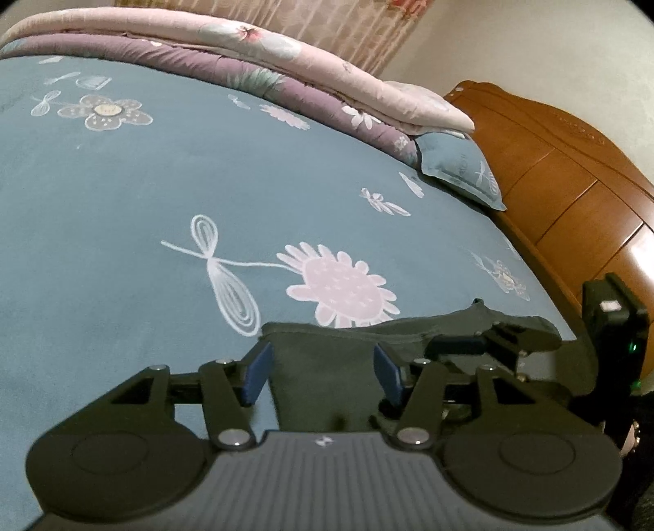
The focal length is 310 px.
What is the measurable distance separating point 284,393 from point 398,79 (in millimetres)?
2704

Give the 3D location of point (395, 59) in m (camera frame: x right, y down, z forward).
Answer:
(0.602, -1.810, 2.021)

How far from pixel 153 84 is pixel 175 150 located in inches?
14.27

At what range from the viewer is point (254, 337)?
221 mm

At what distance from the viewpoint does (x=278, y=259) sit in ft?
0.980

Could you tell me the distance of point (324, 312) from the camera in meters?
0.277

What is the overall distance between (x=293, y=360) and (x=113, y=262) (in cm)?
16.1

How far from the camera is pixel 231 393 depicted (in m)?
0.079

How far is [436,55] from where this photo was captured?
181.4 centimetres

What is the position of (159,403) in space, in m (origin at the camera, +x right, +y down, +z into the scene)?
(-0.044, 0.034, 0.069)

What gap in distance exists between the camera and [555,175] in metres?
0.876

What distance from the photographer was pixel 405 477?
47mm

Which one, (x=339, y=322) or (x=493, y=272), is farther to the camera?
(x=493, y=272)

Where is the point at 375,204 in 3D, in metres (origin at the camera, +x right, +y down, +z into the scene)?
(0.094, -0.133, 0.545)

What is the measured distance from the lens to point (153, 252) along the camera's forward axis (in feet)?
0.738

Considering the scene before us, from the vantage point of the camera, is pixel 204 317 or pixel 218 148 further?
pixel 218 148

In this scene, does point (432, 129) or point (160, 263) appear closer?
point (160, 263)

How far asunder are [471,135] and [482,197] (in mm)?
494

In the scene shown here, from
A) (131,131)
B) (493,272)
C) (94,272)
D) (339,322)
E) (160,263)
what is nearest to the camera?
(94,272)

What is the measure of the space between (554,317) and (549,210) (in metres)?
0.441

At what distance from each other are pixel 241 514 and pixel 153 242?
0.245 m

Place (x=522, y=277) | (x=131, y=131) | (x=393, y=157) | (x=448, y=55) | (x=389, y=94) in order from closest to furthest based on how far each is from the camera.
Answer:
(x=131, y=131) → (x=522, y=277) → (x=389, y=94) → (x=393, y=157) → (x=448, y=55)

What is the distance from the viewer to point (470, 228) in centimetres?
80.4
